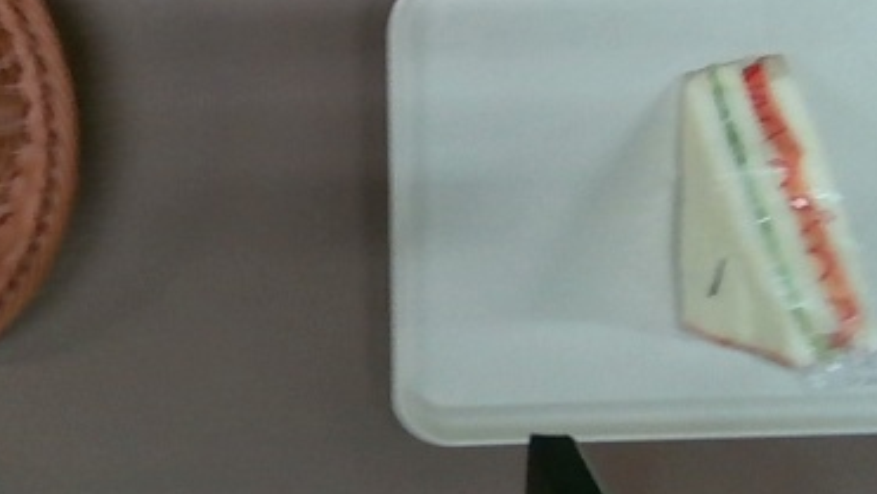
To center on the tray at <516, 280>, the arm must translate right.
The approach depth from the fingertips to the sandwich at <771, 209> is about 0.248 m.
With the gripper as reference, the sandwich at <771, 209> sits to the right.
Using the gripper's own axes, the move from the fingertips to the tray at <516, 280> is 0.112 m to the right, 0.069 m down and 0.317 m forward.
